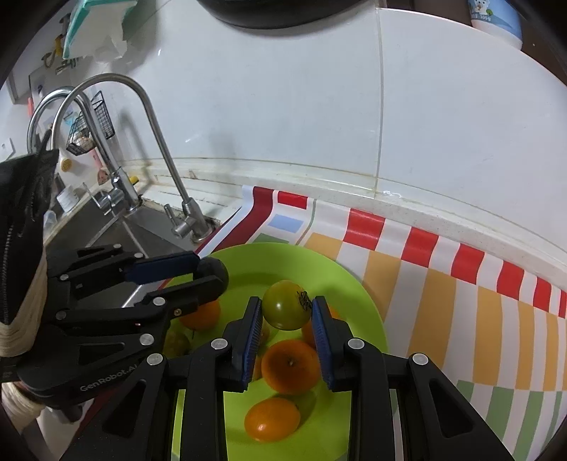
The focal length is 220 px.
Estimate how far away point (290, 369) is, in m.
0.12
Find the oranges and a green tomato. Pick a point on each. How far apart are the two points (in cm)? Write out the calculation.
Oranges: pixel (291, 365), depth: about 12.4 cm
Green tomato: pixel (285, 308), depth: about 11.1 cm
Gap across the image: about 4.3 cm
Depth gap = 12.4 - 11.1 = 1.3 cm
Distance = sqrt(gap across the image^2 + depth gap^2) = sqrt(4.3^2 + 1.3^2) = 4.5 cm
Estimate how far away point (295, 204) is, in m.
0.27
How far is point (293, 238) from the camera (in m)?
0.26
